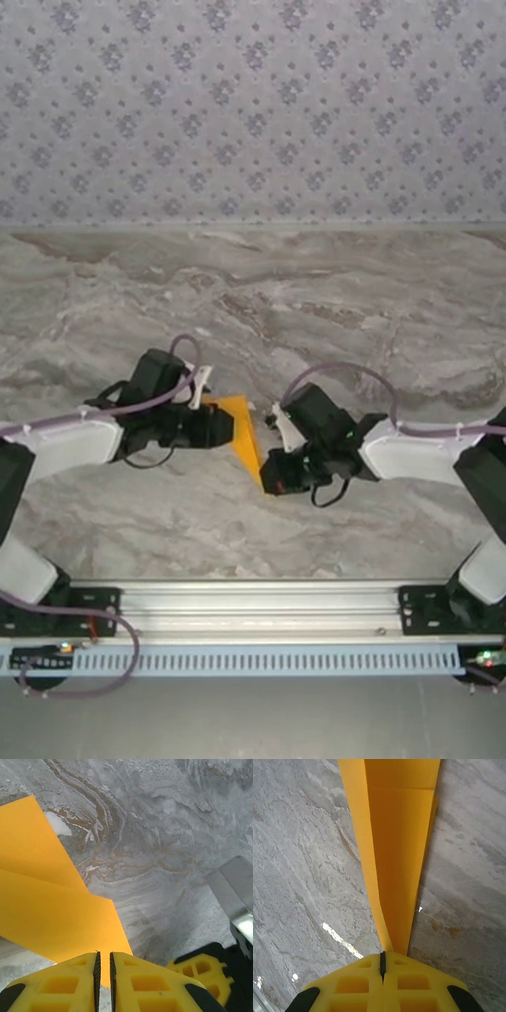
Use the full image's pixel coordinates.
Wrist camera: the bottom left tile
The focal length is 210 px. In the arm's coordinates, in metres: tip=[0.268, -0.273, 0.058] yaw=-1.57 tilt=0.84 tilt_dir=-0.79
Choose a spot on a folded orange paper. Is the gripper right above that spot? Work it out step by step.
Folded orange paper: at (20, 901)
Spot straight below the gripper: (66, 950)
Offset right in the image ≈ -0.029 m
Offset up in the image ≈ 0.028 m
Image right, in the arm's axes = (cos(yaw), sin(yaw)) = (cos(-1.57), sin(-1.57)) = (0.001, -1.000)
Image up, in the arm's axes = (-sin(yaw), cos(yaw)) = (1.000, 0.001)
Move = offset right · image right + offset up · image up = -0.029 · (0.001, -1.000) + 0.028 · (1.000, 0.001) = (0.028, 0.029) m
New position = tip + move = (0.268, -0.273) + (0.028, 0.029) = (0.296, -0.244) m
Length of the move = √(0.028² + 0.029²) = 0.040 m
Lined up (within 0.02 m)? 0.040 ≥ 0.02, so no
